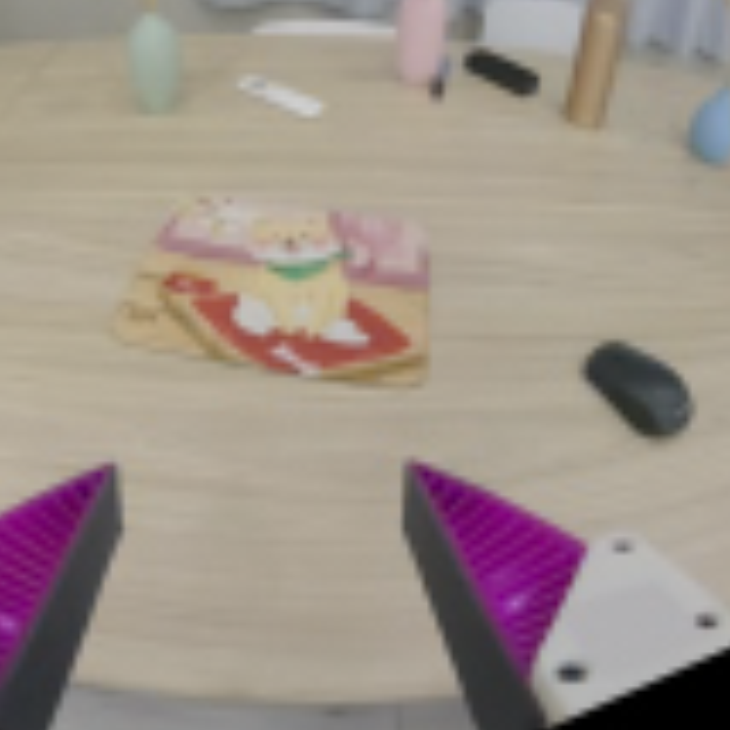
Q1. Need to know the nearer one: the spot at (235, 98) or the patterned mat at (296, 289). Format: JSON
A1. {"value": "patterned mat at (296, 289)"}

Q2. Where in the image do you see a small dark mouse, and how far from the camera (in cm)? Format: JSON
A2. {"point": [637, 385], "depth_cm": 45.1}

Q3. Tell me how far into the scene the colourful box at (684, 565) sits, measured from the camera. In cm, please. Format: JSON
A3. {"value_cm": null}

Q4. Point to a small container. Format: JSON
A4. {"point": [726, 119]}

